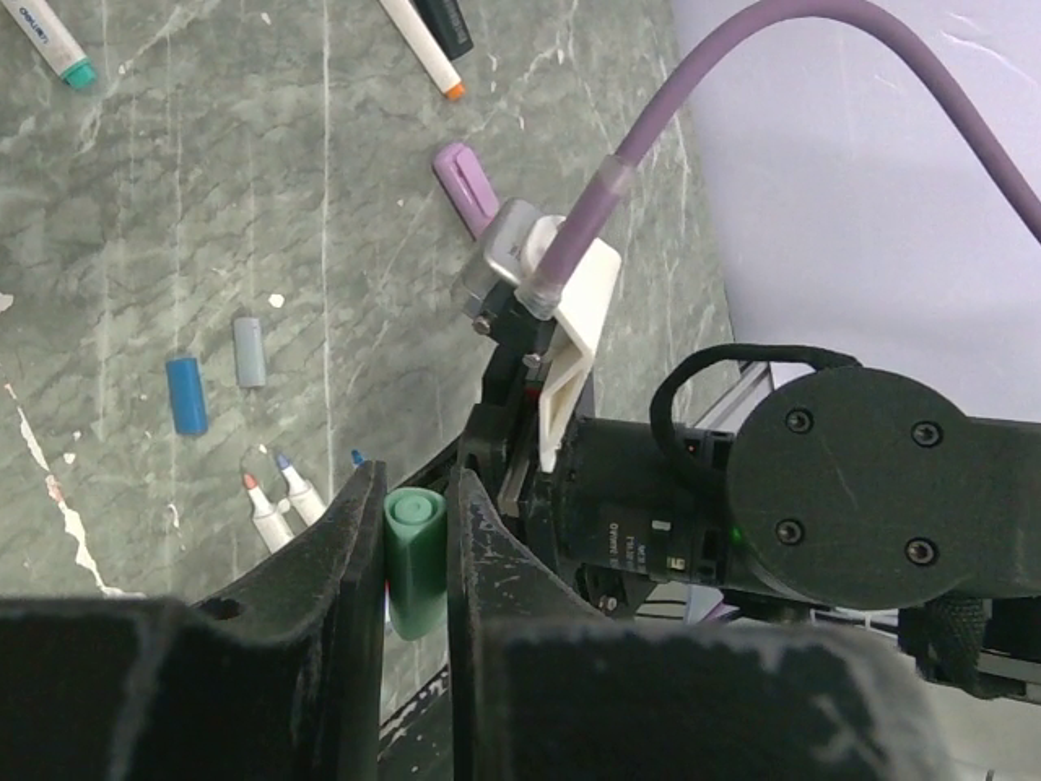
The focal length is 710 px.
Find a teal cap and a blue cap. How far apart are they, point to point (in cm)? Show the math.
Teal cap: pixel (78, 77), depth ≈ 25.9 cm
Blue cap: pixel (184, 375), depth ≈ 28.5 cm
Offset in the image plane ≈ 11.4 cm
Depth offset = 28.5 - 25.9 = 2.6 cm
Total distance = sqrt(offset in the image plane^2 + depth offset^2) = sqrt(11.4^2 + 2.6^2) = 11.7 cm
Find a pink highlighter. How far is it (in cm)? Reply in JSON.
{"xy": [457, 170], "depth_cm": 39.3}
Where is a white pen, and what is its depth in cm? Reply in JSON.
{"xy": [438, 64], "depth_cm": 39.3}
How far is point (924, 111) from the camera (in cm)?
57.6
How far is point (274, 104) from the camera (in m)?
0.326
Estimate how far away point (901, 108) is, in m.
0.584
